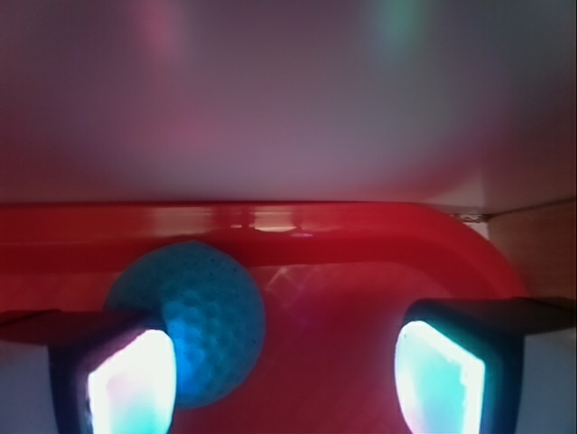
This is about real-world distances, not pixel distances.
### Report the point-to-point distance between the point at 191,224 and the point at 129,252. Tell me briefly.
Estimated: 2.4 centimeters.

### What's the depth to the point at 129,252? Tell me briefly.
Maybe 10.6 centimeters.

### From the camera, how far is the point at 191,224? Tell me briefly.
10.8 centimeters.

